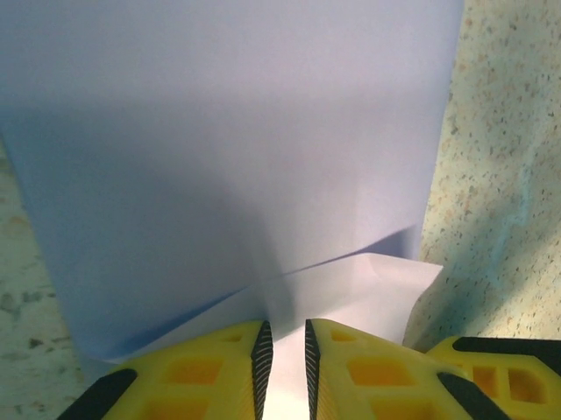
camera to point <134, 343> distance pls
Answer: 0.074 metres.
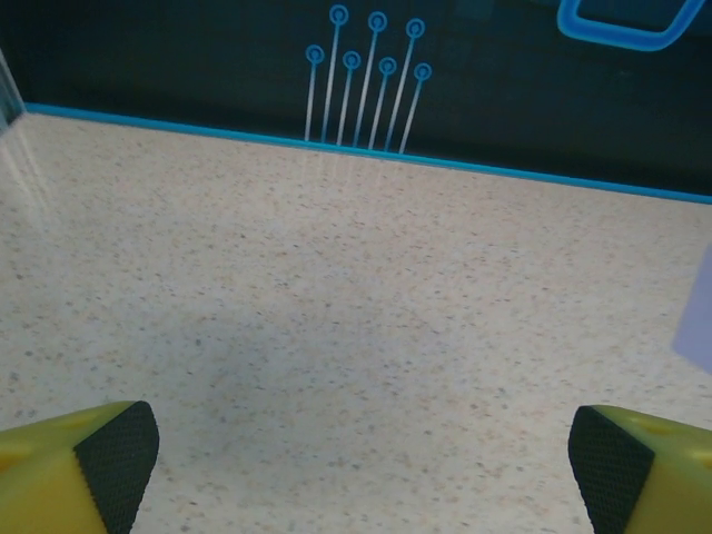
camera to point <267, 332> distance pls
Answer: 0.304 metres.
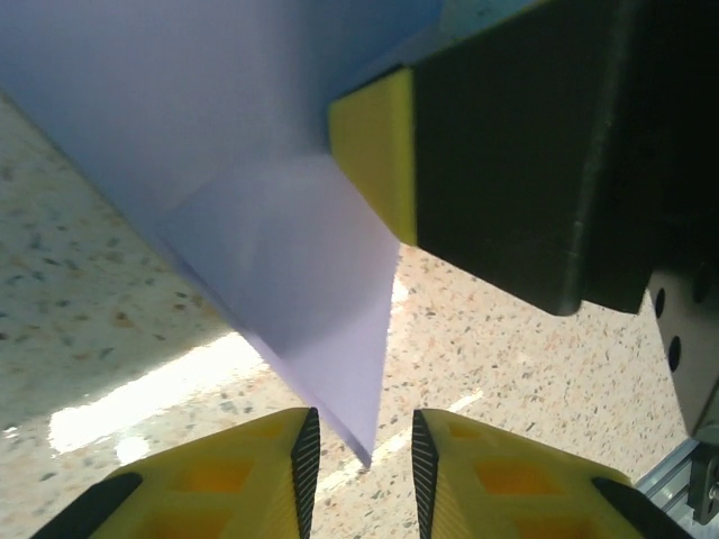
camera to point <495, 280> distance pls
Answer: 0.088 metres.
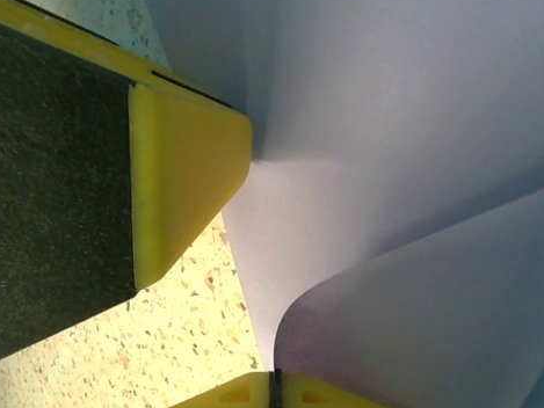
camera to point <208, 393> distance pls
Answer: 0.077 metres.
